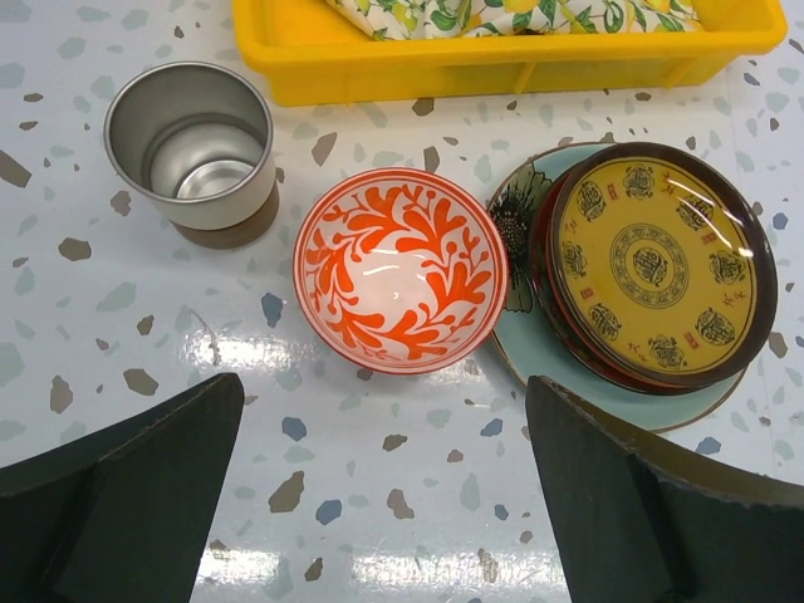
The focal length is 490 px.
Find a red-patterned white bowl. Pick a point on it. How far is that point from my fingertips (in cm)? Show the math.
Where the fingertips would meet: pixel (382, 386), depth ≈ 14.8 cm
Red-patterned white bowl: pixel (400, 269), depth ≈ 30.4 cm
Forward = object depth - fingertip depth = 30.4 - 14.8 = 15.6 cm
Right of the fingertips ≈ 0.2 cm
Down from the fingertips ≈ -4.7 cm
Total distance = sqrt(forward^2 + right^2 + down^2) = sqrt(15.6^2 + 0.2^2 + (-4.7)^2) = 16.3 cm
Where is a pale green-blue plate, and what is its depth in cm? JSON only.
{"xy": [543, 362], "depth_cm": 30.0}
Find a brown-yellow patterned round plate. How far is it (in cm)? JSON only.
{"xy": [653, 263], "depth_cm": 29.9}
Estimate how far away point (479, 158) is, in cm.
34.7
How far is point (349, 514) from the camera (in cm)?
28.0
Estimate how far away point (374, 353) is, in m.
0.266
